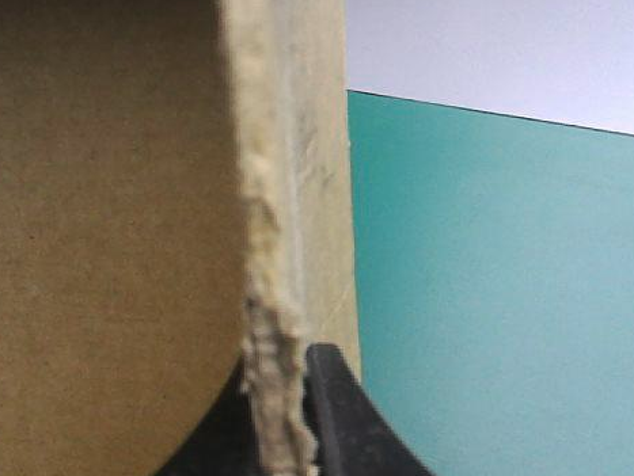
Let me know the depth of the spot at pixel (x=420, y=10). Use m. Roughly 1.969 meters from the viewpoint.
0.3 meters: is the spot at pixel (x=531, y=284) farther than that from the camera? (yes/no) Yes.
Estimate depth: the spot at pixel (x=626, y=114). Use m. Looks like 1.609 meters.
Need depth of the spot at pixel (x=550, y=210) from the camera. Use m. It's roughly 0.526 meters from the lens.
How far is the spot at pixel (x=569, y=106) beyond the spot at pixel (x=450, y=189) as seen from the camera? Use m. My estimate is 1.100 meters.
